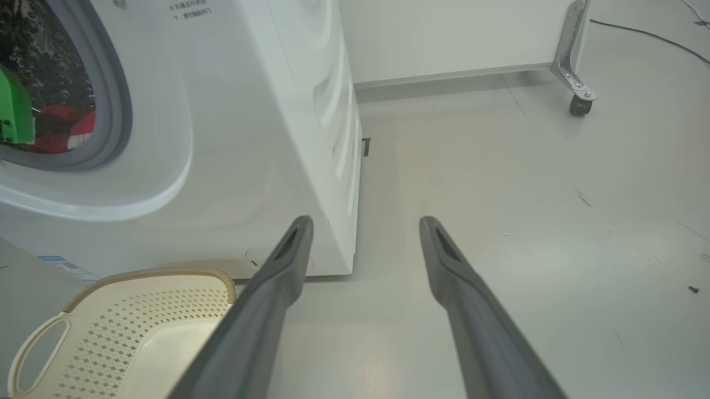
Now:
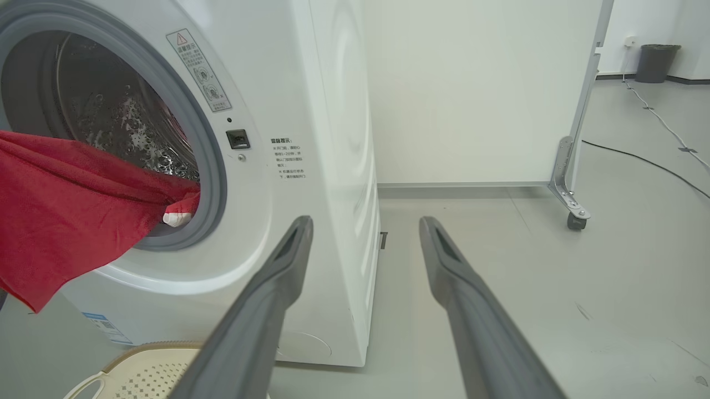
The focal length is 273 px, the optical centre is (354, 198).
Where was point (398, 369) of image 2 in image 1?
[388, 273]
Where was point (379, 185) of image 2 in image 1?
[358, 85]
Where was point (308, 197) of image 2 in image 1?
[226, 52]
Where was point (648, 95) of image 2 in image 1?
out of view
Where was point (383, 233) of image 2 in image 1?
[365, 139]
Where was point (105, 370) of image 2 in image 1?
[66, 310]
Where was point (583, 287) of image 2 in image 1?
[585, 174]
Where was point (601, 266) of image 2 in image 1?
[604, 151]
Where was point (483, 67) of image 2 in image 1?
out of view
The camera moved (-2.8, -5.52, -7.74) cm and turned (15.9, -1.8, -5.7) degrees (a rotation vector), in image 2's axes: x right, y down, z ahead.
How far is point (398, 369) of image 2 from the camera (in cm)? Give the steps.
Match in image 1: (388, 273)
Lens distortion: small
With the camera's turn undone = (388, 273) rotated by (-15.9, 1.8, 5.7) degrees = (389, 368)
Shift in x = 389 - 398 = -9 px, too small to triangulate
Depth ≈ 50.5 cm
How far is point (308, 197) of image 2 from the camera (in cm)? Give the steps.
Match in image 1: (226, 52)
Lens distortion: small
With the camera's turn undone = (226, 52) rotated by (-15.9, 1.8, 5.7) degrees = (259, 130)
Shift in y = 130 - 197 = -67 px
Pixels from centre = 130 - 198 = -68 px
Depth = (focal length · move down - pixels from centre · move ahead) / shift = (273 · (-5.52) - (-68) · (-7.74)) / (-67) = (-1506.96 - 526.32) / (-67) = -2033.28 / (-67) = 30.3 cm
